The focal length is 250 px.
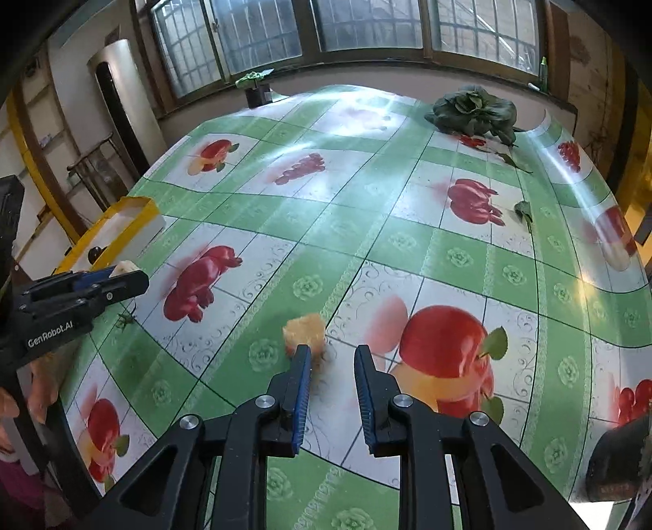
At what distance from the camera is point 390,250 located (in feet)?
0.641

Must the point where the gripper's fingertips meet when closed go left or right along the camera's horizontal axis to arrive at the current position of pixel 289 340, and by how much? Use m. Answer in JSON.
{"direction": "left", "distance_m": 0.023}

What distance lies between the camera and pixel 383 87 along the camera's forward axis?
918mm

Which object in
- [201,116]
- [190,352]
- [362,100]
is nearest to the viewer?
[190,352]

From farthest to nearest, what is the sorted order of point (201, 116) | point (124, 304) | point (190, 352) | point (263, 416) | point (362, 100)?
point (201, 116) → point (362, 100) → point (124, 304) → point (190, 352) → point (263, 416)

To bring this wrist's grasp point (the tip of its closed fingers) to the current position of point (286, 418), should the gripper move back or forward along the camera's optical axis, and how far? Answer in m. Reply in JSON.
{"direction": "back", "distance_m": 0.055}

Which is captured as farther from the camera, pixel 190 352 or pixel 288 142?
pixel 288 142

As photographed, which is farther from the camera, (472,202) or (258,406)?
(472,202)

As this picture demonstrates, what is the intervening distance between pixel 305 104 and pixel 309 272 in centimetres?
41.7

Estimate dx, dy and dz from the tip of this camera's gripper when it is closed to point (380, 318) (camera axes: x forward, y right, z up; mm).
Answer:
(32, 33, 18)

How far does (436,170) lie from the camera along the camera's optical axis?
264 millimetres

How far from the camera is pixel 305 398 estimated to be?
0.090 metres

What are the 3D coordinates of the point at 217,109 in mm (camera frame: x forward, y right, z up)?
(1259, -748, 1227)

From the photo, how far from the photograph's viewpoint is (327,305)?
6.81 inches

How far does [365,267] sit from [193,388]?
15.4cm

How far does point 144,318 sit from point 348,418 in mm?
201

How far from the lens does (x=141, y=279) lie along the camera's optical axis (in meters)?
0.153

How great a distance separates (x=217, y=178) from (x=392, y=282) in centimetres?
32.0

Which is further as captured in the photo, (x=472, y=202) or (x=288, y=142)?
(x=288, y=142)

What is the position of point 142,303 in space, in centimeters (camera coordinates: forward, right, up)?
(20.5, -18.9, -1.4)

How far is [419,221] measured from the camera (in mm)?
211

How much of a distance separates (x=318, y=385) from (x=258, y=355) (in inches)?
1.79

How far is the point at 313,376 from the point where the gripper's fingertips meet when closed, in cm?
2.4

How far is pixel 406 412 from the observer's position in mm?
71

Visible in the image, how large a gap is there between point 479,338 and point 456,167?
0.786ft

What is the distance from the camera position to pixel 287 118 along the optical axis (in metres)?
0.385

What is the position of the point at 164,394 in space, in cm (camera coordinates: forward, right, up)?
(14.5, -12.1, -7.7)
